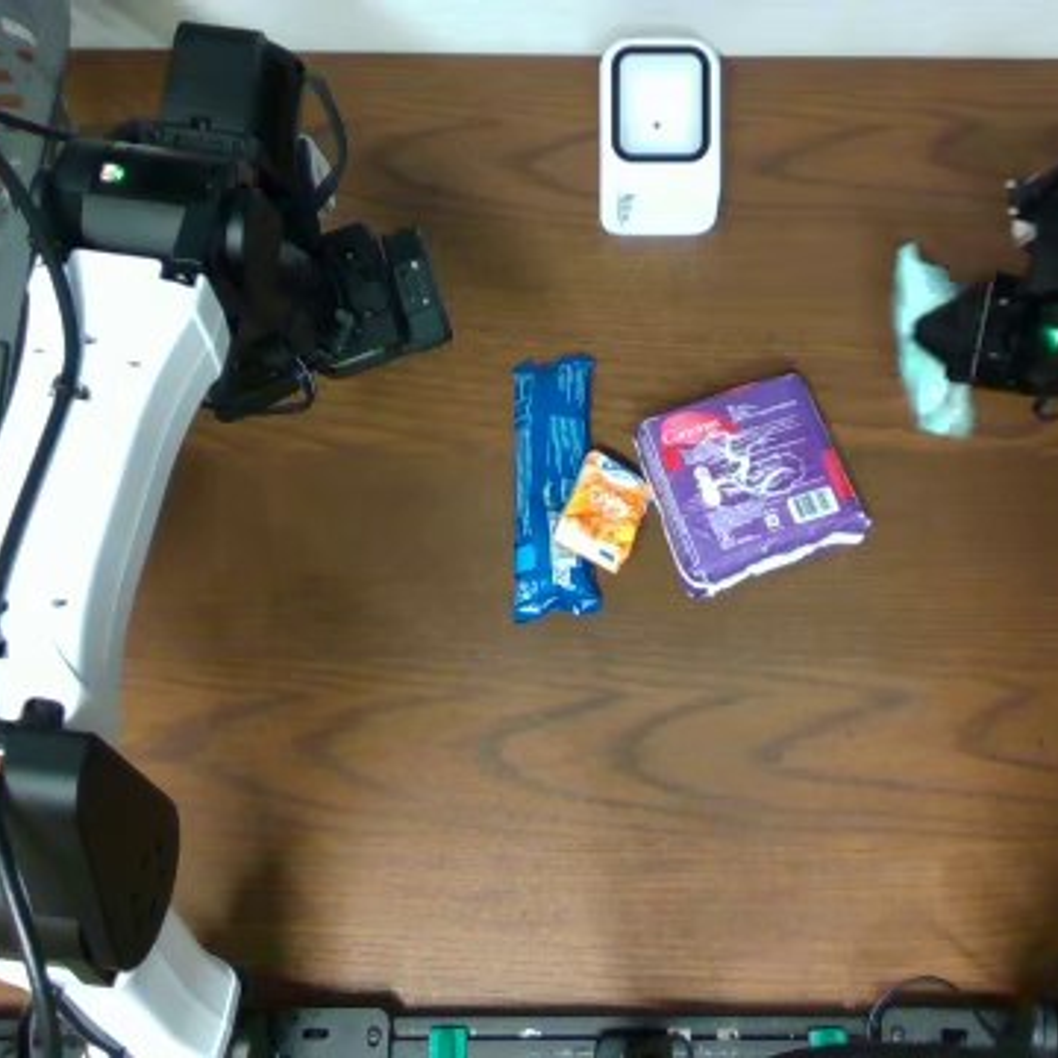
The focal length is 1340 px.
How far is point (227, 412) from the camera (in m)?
0.726
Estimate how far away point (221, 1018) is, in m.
0.670
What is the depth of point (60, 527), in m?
0.454
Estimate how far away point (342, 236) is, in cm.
68.8
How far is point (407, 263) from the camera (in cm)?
70.6
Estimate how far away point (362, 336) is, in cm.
68.0
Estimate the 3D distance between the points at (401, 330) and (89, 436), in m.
0.240
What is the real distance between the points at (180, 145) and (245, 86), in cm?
3.7
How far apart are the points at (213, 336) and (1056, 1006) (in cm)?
54.9
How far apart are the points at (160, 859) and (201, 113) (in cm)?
31.0
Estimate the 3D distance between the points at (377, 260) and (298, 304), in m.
0.063
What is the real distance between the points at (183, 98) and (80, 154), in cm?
7.1
